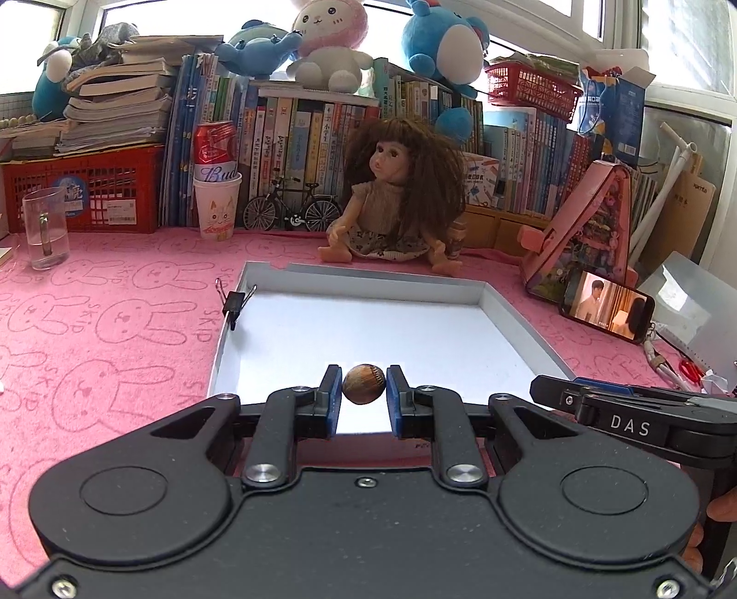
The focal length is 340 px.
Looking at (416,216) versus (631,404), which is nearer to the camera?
(631,404)

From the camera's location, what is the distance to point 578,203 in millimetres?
458

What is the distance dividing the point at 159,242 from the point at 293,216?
0.23m

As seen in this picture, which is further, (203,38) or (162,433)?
(203,38)

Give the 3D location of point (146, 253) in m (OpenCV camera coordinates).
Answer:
(-0.314, -0.054, 0.416)

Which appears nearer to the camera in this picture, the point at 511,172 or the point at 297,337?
the point at 297,337

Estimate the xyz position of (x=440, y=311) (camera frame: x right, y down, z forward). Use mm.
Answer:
(88, 24, 404)

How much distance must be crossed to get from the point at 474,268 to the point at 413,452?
0.42 m

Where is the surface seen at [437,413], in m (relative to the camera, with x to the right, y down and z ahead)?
(0.019, 0.033, 0.088)

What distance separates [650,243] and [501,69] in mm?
535

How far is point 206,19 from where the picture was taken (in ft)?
1.69

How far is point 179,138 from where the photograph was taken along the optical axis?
1.491 feet

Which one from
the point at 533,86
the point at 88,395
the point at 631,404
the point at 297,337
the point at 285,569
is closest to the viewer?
the point at 285,569

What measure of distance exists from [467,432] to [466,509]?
2.7 cm

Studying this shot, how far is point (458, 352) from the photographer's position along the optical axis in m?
0.33

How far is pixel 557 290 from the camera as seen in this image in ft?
1.58

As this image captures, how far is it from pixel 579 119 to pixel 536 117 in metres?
0.21

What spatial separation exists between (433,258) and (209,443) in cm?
48.6

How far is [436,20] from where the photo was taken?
48.4 cm

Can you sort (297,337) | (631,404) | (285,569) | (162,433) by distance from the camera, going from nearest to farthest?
(285,569) < (162,433) < (631,404) < (297,337)

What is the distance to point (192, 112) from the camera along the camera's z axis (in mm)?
437

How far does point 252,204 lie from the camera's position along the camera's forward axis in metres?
0.55

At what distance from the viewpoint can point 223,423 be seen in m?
0.08
